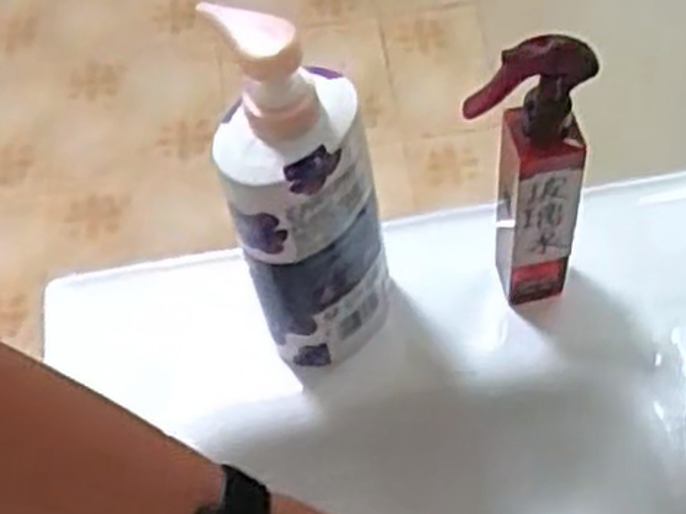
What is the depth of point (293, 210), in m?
0.519
